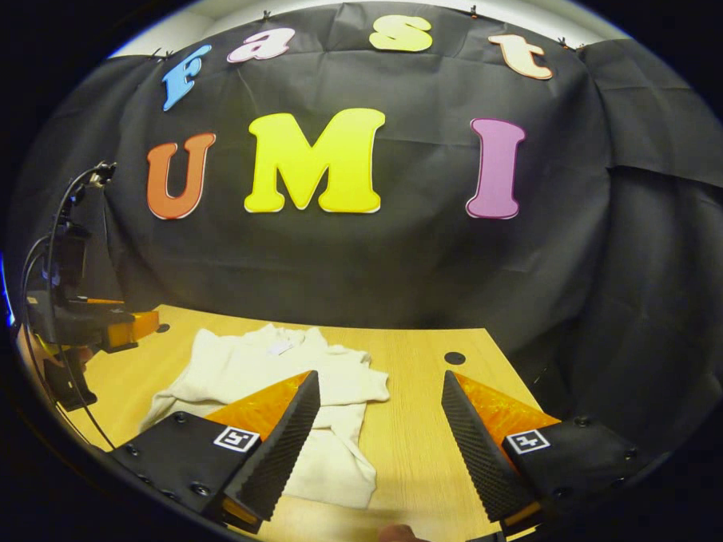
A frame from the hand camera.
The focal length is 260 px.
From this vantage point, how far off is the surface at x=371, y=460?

335 millimeters

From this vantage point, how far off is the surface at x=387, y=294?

858 millimeters

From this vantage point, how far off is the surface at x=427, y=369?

602 millimeters

